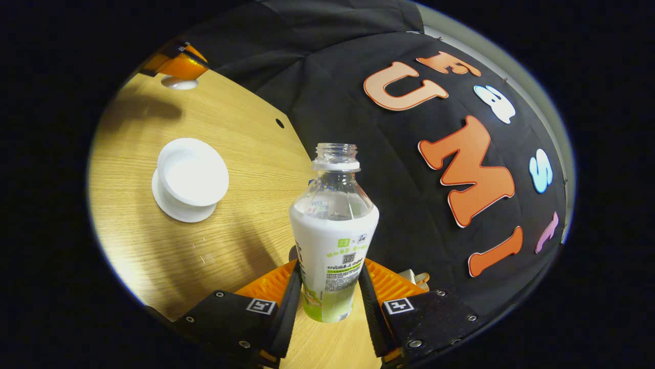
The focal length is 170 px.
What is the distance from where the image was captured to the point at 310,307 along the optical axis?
0.380 ft

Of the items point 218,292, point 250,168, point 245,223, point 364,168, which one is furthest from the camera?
point 364,168

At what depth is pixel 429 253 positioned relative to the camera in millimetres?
438

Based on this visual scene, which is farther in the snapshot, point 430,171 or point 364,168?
point 364,168

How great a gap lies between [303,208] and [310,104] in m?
0.672

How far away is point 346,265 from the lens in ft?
0.285

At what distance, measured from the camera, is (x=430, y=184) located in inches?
17.45

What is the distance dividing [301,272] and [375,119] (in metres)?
0.566

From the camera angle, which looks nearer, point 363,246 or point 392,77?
point 363,246

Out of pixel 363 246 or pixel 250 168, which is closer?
pixel 363 246

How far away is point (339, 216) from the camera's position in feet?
0.264

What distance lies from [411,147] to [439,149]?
3.85 inches

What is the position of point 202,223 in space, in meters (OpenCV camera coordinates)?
(-0.171, 0.054, 0.170)

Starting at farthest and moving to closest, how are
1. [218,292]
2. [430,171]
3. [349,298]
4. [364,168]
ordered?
[364,168] > [430,171] > [349,298] > [218,292]

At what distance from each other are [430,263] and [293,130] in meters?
0.800

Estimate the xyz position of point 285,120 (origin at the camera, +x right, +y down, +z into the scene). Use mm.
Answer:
(-189, -340, 645)

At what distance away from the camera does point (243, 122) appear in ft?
1.263

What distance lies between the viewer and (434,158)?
1.424 feet

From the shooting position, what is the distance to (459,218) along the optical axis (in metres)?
0.392

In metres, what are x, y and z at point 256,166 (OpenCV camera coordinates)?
(-0.166, -0.058, 0.349)

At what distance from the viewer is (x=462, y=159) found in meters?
0.388

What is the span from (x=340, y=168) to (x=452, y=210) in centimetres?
50.6

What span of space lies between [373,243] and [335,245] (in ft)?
1.692
